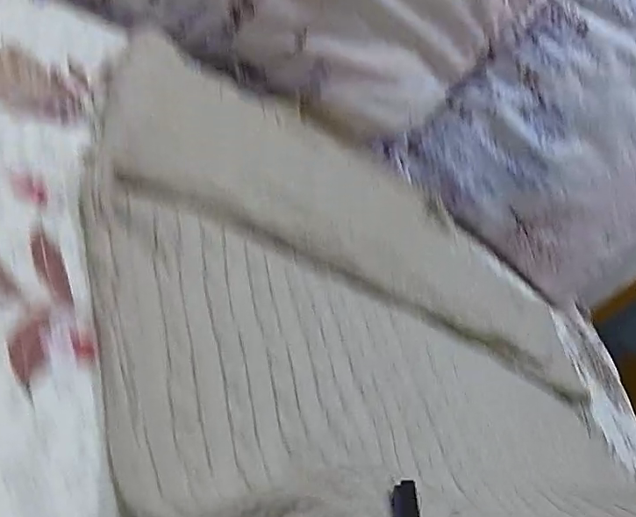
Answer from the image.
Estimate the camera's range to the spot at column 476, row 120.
It's about 55 cm away.

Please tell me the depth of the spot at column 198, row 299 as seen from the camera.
That's 22 cm.

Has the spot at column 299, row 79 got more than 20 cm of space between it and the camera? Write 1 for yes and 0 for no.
1

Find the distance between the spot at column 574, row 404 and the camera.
Its depth is about 47 cm.

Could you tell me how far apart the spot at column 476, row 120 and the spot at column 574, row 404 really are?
About 31 cm.

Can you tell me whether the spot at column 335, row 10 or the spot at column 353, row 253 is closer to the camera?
The spot at column 353, row 253 is closer to the camera.

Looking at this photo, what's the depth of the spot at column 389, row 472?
It's roughly 22 cm from the lens.

